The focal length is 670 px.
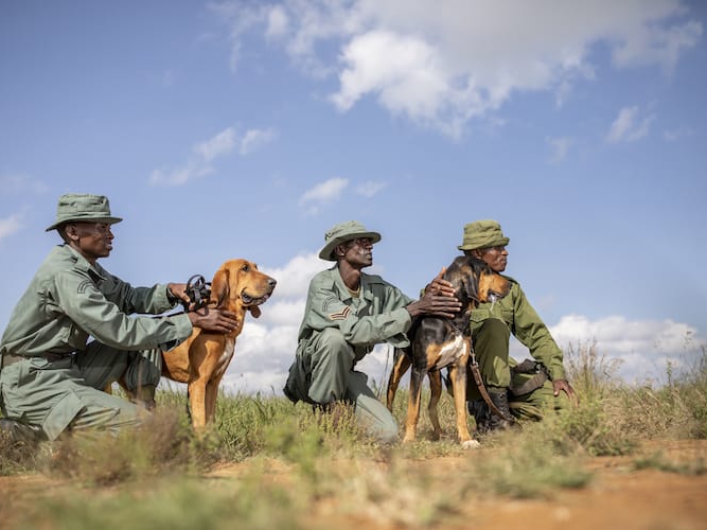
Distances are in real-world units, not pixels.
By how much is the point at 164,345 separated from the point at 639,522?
430 centimetres

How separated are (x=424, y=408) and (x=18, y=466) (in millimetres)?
5804

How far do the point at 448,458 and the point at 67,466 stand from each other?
3.05m

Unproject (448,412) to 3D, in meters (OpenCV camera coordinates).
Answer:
(1.35, 2.10, 9.56)

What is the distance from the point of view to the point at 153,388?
6.52 metres

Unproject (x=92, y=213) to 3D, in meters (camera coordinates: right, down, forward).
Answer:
(-2.42, -0.48, 6.23)

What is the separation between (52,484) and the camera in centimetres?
468

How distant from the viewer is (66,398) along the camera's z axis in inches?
229

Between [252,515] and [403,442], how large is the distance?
150 inches

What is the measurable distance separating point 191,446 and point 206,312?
1.55 metres

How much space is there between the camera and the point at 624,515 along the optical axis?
290 cm

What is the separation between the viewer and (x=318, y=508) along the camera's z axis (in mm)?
3264

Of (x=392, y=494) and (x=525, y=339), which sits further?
(x=525, y=339)

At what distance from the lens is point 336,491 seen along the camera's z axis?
3421 mm

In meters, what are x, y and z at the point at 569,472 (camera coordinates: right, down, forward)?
(1.13, 1.09, 3.53)

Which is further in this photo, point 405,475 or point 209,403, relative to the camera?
point 209,403

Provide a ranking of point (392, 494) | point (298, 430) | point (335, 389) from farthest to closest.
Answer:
point (335, 389), point (298, 430), point (392, 494)

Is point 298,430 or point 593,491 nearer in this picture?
point 593,491

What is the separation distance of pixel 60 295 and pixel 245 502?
11.2ft

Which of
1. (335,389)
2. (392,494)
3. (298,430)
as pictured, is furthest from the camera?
(335,389)

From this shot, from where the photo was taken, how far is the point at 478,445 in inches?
253

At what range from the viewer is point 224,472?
5167 mm

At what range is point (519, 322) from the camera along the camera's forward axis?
25.7 feet
